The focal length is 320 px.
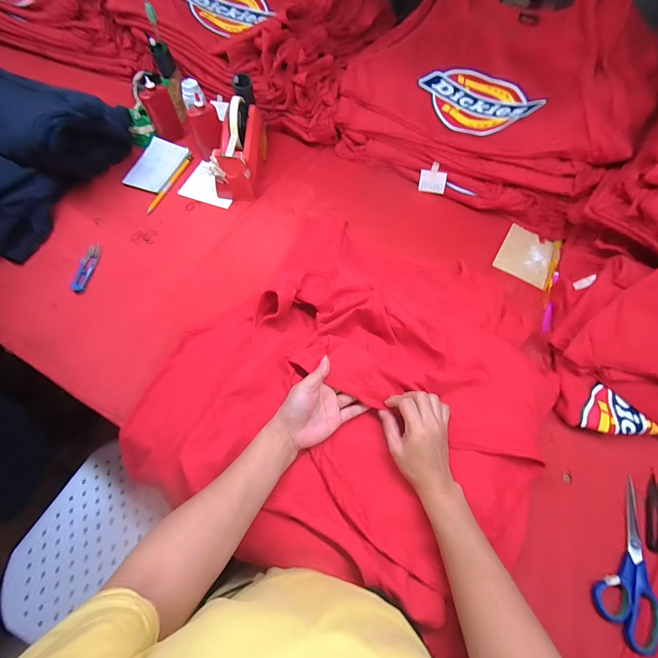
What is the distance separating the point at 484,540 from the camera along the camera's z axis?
344 millimetres

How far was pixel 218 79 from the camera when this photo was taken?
734 millimetres

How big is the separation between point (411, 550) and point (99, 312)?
58.4cm

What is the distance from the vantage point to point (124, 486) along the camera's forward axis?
59.7 centimetres

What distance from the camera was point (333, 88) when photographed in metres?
0.661

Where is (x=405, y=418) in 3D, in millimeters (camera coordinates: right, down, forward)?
(97, 112, 399)

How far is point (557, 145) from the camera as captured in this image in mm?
540

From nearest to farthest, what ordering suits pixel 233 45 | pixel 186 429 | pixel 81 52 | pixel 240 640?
pixel 240 640 < pixel 186 429 < pixel 233 45 < pixel 81 52

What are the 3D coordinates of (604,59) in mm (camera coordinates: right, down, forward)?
(471, -460, 543)

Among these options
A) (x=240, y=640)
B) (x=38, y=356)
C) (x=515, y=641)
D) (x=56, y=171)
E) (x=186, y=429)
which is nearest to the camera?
(x=240, y=640)

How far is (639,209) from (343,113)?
0.536m

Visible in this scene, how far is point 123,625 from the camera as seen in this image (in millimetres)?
228

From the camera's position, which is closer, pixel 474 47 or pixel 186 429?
pixel 186 429

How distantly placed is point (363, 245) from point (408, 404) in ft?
1.084

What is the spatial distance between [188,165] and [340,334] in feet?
1.742

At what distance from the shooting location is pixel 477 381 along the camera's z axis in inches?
18.02

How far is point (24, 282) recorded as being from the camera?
0.541m

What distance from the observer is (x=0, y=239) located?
0.558m

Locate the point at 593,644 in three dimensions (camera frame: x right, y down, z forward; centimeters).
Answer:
(31.0, 36.9, 37.2)

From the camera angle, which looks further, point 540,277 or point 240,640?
point 540,277

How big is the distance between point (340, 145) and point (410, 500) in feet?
2.307

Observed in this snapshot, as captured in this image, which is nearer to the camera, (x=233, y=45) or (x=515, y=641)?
(x=515, y=641)

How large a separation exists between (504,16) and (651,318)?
0.653 m
